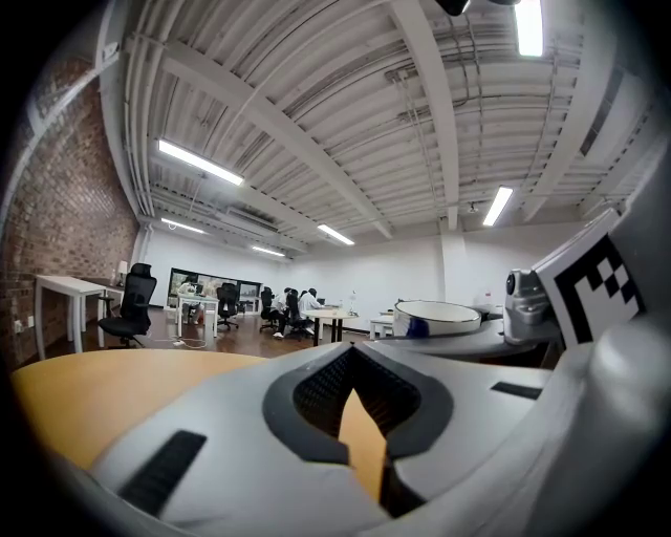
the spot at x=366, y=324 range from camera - 3.76 meters
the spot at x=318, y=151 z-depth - 1.67 meters
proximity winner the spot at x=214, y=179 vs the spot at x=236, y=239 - the spot at x=214, y=179
